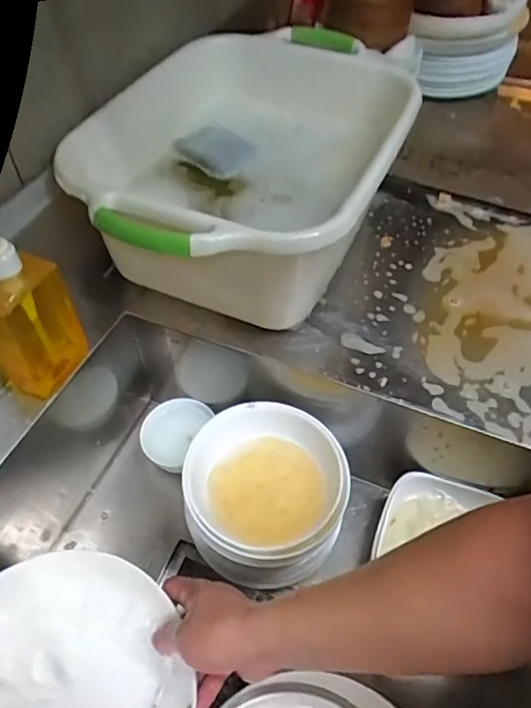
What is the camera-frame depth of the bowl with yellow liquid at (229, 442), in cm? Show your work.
Edge pixels: (181, 480), (350, 480)
Physical span across the line of sight ≈ 19.8 cm
Apparent span = 350 − 181 = 169 px
Focal length ≈ 530 px
Depth = focal length × physical span / apparent span = 530 × 19.8 / 169 = 62.1 cm
